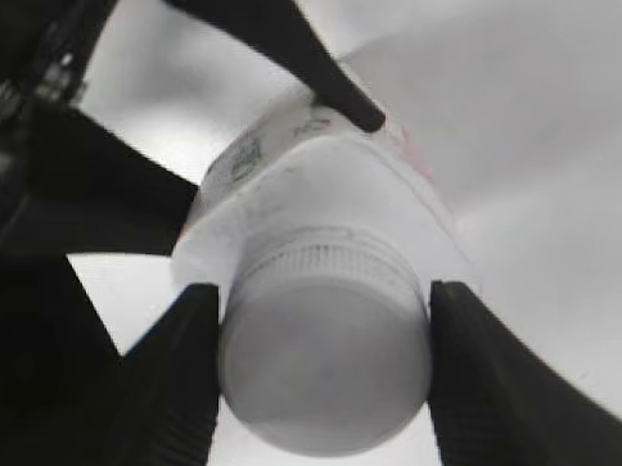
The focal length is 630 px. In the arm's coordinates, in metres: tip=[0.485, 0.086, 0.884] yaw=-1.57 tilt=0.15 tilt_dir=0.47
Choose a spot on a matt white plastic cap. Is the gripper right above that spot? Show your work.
Matt white plastic cap: at (325, 349)
Spot straight below the gripper: (327, 331)
Error right in the image ≈ 0.000 m
Error up in the image ≈ 0.005 m, ignoring height (the point only appears below the landing spot because of the viewpoint)
Image right, in the arm's axes = (cos(yaw), sin(yaw)) = (cos(-1.57), sin(-1.57)) = (0.001, -1.000)
Image up, in the arm's axes = (-sin(yaw), cos(yaw)) = (1.000, 0.001)
Move = error right * image right + error up * image up = 0.000 * (0.001, -1.000) + 0.005 * (1.000, 0.001) = (0.005, 0.000) m
New position = tip + move = (0.485, 0.086) + (0.005, 0.000) = (0.490, 0.086) m
Distance to move = sqrt(0.005^2 + 0.000^2) = 0.005 m
Lined up (within 0.02 m)? 0.005 < 0.02, so yes
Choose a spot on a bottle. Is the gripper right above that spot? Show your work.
Bottle: at (320, 227)
Spot straight below the gripper: (327, 331)
Error right in the image ≈ -0.002 m
Error up in the image ≈ 0.019 m
Image right, in the arm's axes = (cos(yaw), sin(yaw)) = (cos(-1.57), sin(-1.57)) = (0.001, -1.000)
Image up, in the arm's axes = (-sin(yaw), cos(yaw)) = (1.000, 0.001)
Move = error right * image right + error up * image up = -0.002 * (0.001, -1.000) + 0.019 * (1.000, 0.001) = (0.019, 0.002) m
New position = tip + move = (0.485, 0.086) + (0.019, 0.002) = (0.504, 0.088) m
Distance to move = sqrt(0.019^2 + 0.002^2) = 0.019 m
Lined up (within 0.02 m)? 0.019 < 0.02, so yes
